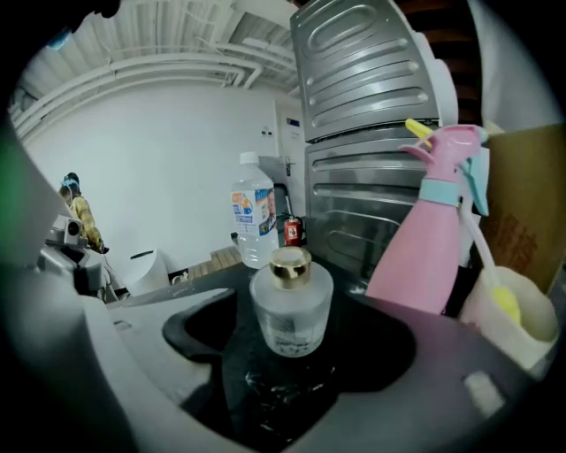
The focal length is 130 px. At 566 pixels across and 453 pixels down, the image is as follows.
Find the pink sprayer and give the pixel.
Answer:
[422,252]

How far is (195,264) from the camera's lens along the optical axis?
1.664 metres

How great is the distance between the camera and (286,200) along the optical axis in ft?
6.757

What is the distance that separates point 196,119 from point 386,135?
2025mm

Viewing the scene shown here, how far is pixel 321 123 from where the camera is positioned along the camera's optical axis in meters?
0.430

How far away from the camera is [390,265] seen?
0.342 feet

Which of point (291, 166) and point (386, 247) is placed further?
point (291, 166)

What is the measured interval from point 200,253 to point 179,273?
0.429 m

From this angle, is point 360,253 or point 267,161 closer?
point 360,253

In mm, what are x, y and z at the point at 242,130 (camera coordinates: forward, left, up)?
(1635, 592, 1364)

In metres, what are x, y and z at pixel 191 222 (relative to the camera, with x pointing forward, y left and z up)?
(1.529, 1.199, 0.040)

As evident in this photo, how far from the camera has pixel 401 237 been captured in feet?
0.319

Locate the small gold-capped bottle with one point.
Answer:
(290, 305)

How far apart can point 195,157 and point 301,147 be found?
179.4 cm

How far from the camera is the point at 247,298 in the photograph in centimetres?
18.1

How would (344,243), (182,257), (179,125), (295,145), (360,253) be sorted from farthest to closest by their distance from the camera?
(295,145) > (182,257) > (179,125) > (344,243) > (360,253)

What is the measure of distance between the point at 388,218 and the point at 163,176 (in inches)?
80.03

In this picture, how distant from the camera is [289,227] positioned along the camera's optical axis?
100.4 centimetres

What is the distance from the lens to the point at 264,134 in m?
1.838
